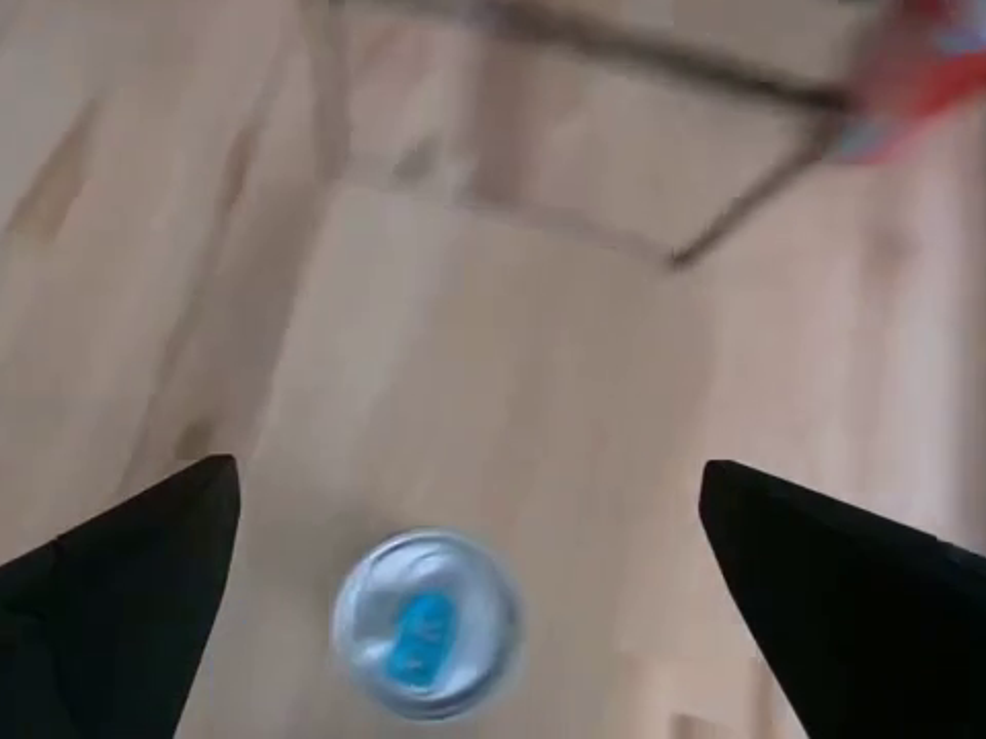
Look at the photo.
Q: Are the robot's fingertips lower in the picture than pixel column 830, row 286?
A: yes
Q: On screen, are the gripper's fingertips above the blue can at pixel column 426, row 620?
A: yes
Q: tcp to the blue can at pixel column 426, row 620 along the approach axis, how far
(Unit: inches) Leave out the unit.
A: 6.1
